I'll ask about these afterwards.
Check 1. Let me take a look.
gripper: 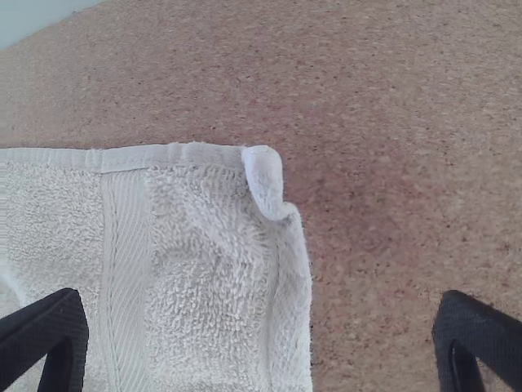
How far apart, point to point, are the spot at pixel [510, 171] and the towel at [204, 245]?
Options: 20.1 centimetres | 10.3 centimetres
10.3 centimetres
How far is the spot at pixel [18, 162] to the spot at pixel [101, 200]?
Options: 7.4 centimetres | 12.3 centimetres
7.4 centimetres
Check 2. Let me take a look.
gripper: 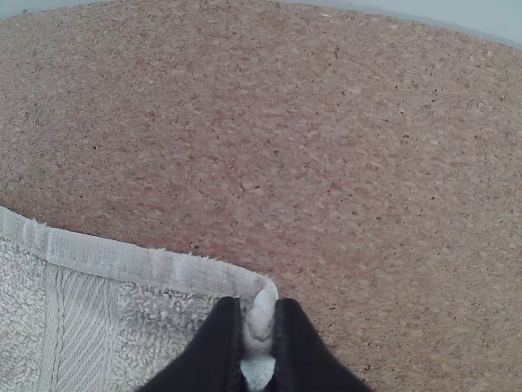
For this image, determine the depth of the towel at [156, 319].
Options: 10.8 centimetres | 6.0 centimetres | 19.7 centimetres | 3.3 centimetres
10.8 centimetres
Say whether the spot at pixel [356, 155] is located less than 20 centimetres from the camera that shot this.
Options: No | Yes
Yes
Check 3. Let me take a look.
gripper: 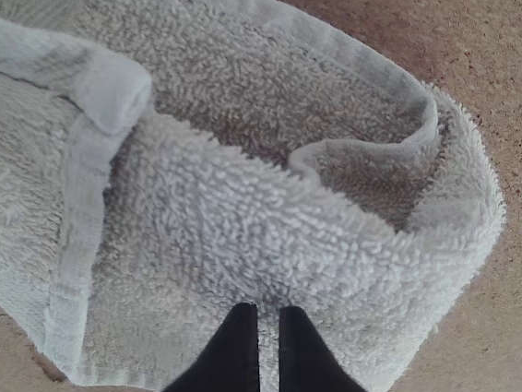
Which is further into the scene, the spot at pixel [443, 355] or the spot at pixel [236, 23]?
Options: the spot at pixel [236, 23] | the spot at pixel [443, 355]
the spot at pixel [443, 355]
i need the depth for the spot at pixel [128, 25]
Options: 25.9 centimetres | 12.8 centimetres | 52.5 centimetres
12.8 centimetres
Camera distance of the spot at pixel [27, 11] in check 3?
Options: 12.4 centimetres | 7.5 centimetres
12.4 centimetres
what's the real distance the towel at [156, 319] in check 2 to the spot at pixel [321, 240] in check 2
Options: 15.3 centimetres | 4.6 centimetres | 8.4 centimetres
4.6 centimetres
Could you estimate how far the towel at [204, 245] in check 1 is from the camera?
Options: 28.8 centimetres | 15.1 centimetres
15.1 centimetres
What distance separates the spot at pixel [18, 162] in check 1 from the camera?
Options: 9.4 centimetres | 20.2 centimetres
20.2 centimetres
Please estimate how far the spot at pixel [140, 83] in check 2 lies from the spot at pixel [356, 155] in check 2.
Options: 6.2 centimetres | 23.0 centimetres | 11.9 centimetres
6.2 centimetres
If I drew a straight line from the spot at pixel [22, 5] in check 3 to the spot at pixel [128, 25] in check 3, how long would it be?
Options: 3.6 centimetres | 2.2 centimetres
3.6 centimetres
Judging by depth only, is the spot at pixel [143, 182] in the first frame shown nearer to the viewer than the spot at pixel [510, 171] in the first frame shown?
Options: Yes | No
No
